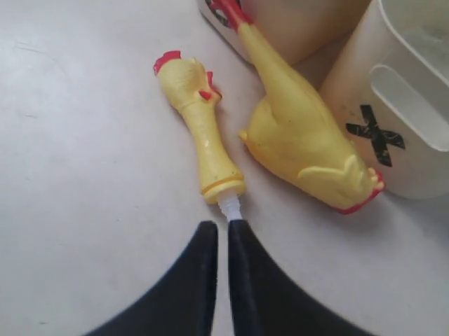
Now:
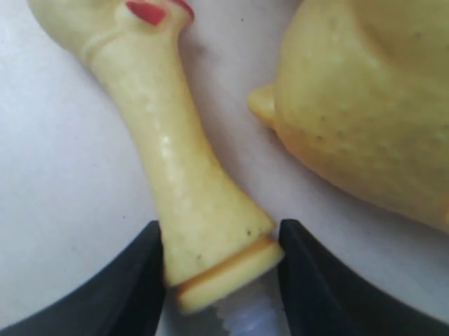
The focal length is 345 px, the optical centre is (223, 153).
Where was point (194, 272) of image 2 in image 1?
[212, 181]
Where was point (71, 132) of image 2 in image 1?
[166, 136]
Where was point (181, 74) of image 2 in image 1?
[214, 119]
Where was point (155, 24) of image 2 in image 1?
[207, 100]
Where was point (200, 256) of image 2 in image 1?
[216, 176]
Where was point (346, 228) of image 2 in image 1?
[271, 190]
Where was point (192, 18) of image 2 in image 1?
[221, 98]
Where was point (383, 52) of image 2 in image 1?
[276, 120]
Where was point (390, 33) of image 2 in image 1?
[277, 115]
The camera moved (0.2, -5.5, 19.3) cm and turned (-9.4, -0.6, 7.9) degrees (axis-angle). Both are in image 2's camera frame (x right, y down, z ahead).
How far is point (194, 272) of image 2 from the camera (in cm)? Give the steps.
Match in image 1: (212, 181)
Lens distortion: small
Without the rotation = (212, 181) rotated by (9.4, 0.6, -7.9) degrees = (216, 125)
Shift in y = 125 - 272 = -147 px
Pixels from centre = 125 - 153 = -28 px
Depth = (focal length * move down - pixels from centre * move ahead) / shift = (345 * (-5.5) - (-28) * 19.3) / (-147) = (-1897.5 - (-540.4)) / (-147) = -1357.1 / (-147) = 9.2 cm
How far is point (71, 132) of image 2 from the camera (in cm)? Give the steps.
Match in image 1: (166, 136)
Lens distortion: small
Without the rotation = (166, 136) rotated by (9.4, 0.6, -7.9) degrees = (163, 87)
Shift in x = 163 - 71 = 92 px
Pixels from centre = 163 - 223 = -60 px
Depth = (focal length * move right - pixels from centre * move ahead) / shift = (345 * 0.2 - (-60) * 19.3) / 92 = (69 - (-1158)) / 92 = 1227 / 92 = 13.3 cm
